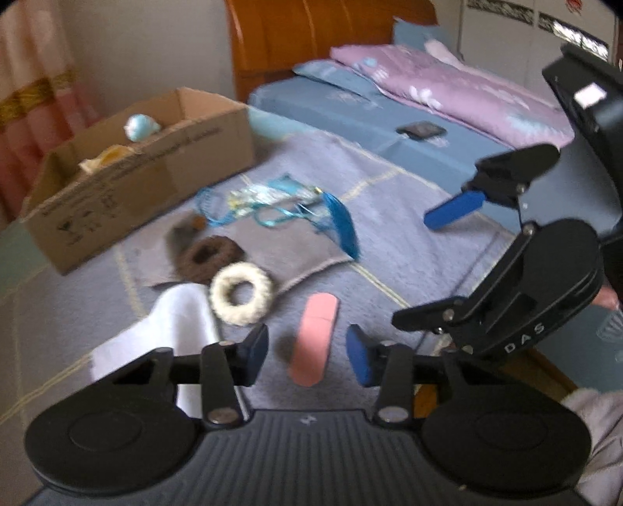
Prompt: Depth estimate for the pink strip at column 314, row 338, please. I need it in inches.
Response: 7.0 in.

Prompt: Am I right that the point at column 309, row 96 is closer to the camera than the point at column 357, row 338, or not?
Response: No.

Prompt: Along the viewing direction, how far away is the point at column 166, row 345? I need it in inches.
Response: 6.0 in.

Prompt: What's the camera depth reading for the point at column 330, row 399? I need it in inches.
Response: 6.0 in.

Prompt: Give me the depth of the point at column 446, row 339. I need it in inches.
Response: 6.8 in.

Prompt: As seen in the photo, which lies farther from the camera: the point at column 313, row 54 or the point at column 514, row 107?
Response: The point at column 313, row 54.

